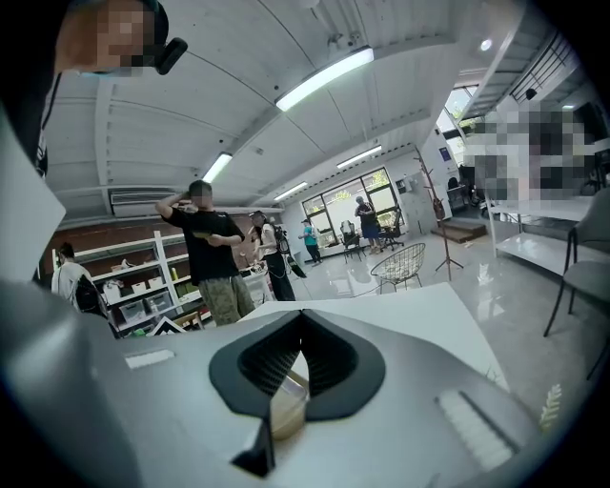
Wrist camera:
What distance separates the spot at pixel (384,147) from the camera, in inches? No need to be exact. 136 in
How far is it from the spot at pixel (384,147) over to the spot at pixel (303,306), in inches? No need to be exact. 191 in
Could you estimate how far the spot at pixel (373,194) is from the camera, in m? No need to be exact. 4.20 m
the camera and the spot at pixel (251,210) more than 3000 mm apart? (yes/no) Yes
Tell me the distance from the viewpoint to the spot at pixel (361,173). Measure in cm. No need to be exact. 418 cm
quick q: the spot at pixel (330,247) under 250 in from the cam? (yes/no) Yes
